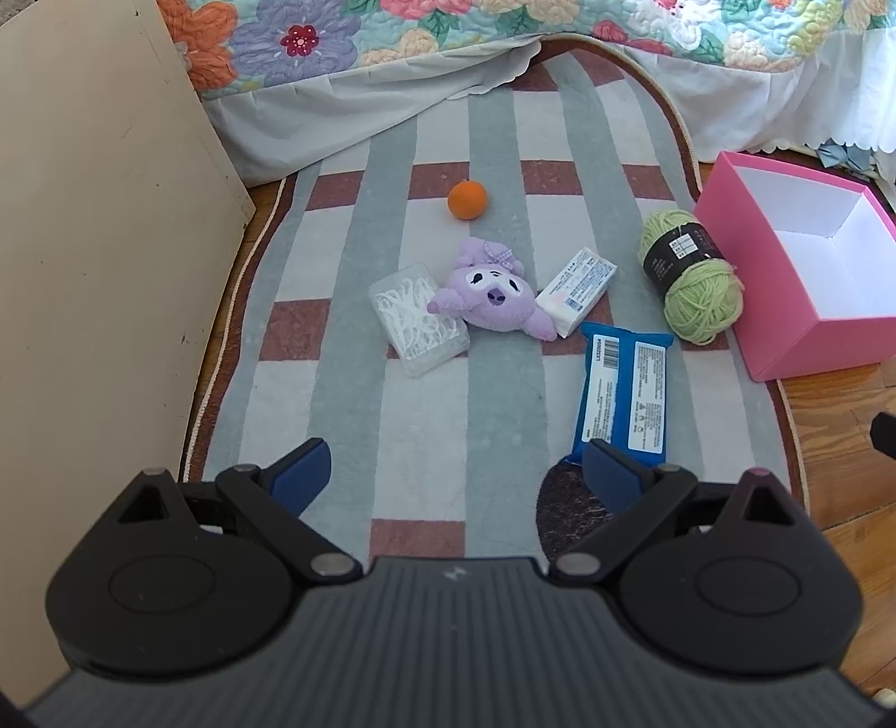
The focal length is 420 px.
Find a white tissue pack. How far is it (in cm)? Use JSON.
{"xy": [577, 288], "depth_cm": 35.6}
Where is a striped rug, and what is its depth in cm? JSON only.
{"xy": [437, 425], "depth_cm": 32.9}
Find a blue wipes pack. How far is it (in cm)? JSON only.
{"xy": [625, 392], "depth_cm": 30.5}
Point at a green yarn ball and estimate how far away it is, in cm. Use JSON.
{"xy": [691, 275], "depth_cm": 29.9}
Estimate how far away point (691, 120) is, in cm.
44.3
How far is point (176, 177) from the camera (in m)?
0.323
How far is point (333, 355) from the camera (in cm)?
36.9
